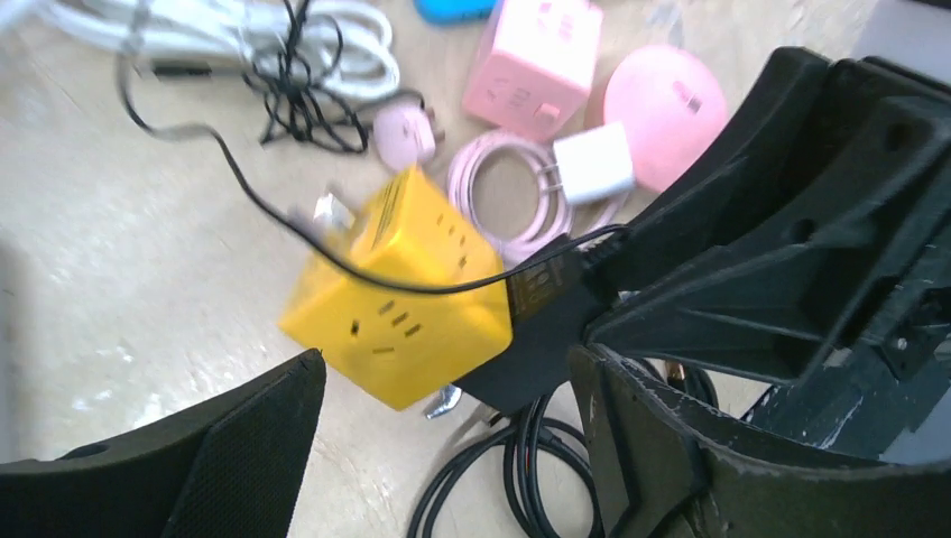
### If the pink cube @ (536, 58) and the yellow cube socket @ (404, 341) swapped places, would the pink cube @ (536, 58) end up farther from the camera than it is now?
no

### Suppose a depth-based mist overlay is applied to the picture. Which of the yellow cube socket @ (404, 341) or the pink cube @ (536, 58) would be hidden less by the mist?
the yellow cube socket

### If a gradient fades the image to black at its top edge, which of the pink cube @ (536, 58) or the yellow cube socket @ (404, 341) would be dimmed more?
the pink cube

